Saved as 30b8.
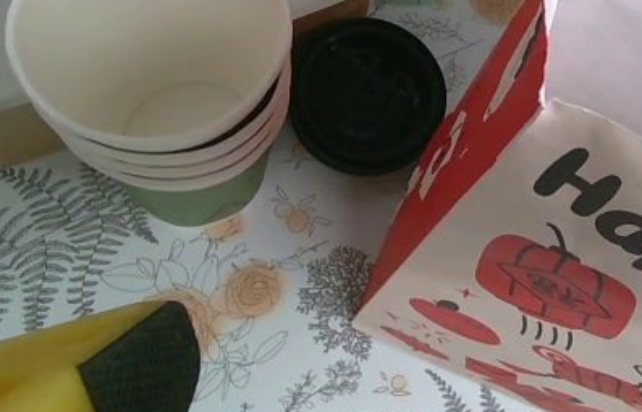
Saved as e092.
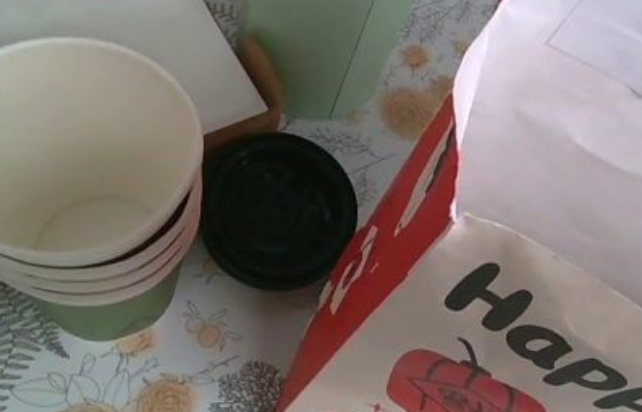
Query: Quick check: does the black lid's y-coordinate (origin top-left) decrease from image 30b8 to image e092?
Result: no
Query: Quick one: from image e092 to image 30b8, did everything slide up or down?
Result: up
